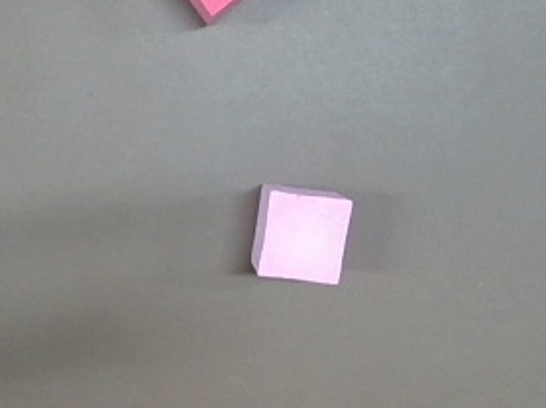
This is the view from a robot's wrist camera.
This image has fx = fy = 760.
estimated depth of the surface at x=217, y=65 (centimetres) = 58.8
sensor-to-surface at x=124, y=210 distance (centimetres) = 59.5
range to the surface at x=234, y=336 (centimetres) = 61.7
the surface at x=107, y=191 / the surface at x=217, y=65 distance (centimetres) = 13.0
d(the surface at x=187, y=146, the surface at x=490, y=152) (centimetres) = 23.7
